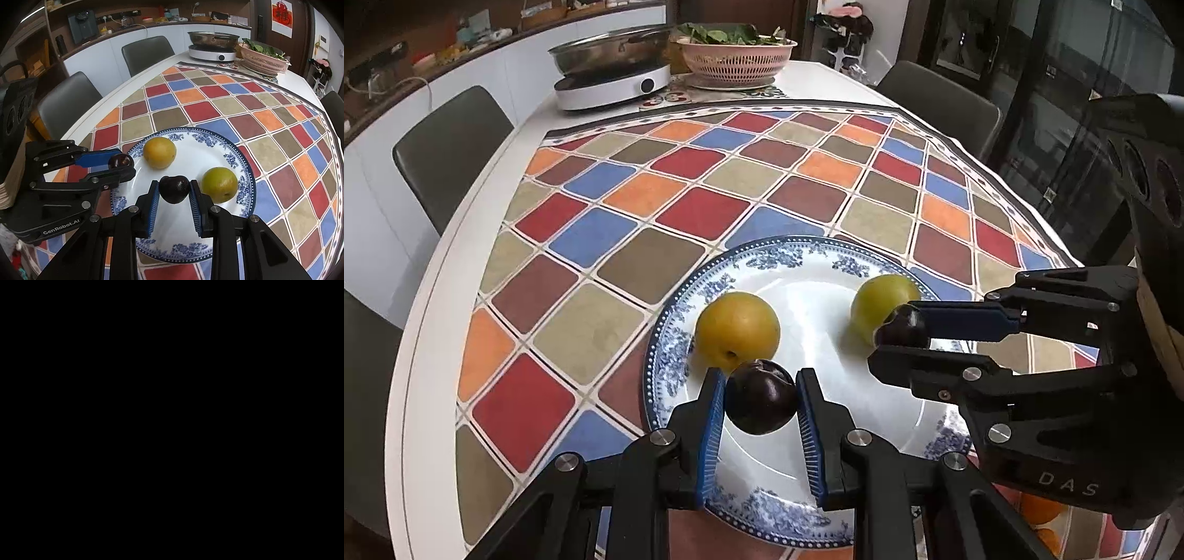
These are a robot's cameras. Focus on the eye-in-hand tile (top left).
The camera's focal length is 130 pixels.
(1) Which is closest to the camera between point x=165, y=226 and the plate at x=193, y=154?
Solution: point x=165, y=226
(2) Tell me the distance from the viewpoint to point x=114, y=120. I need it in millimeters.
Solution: 313 mm
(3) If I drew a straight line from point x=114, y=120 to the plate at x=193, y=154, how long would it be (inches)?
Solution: 8.8 in
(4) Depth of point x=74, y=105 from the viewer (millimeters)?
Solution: 565 mm
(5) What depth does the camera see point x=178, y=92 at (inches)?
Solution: 13.9 in
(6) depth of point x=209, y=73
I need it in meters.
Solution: 0.424 m
